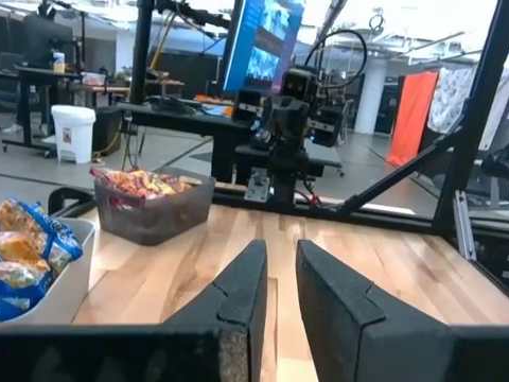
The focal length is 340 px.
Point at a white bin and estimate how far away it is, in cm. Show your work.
Pixel: (74, 118)
Endpoints: (73, 106), (73, 159)
Apparent size = 159 - 106 = 53 px
Physical size ≈ 66.1 cm
Depth = focal length · physical size / apparent size = 340 · 66.1 / 53 = 424.0 cm
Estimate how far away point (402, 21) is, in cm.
470.2
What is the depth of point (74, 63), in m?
4.92
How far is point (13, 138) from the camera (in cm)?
473.6
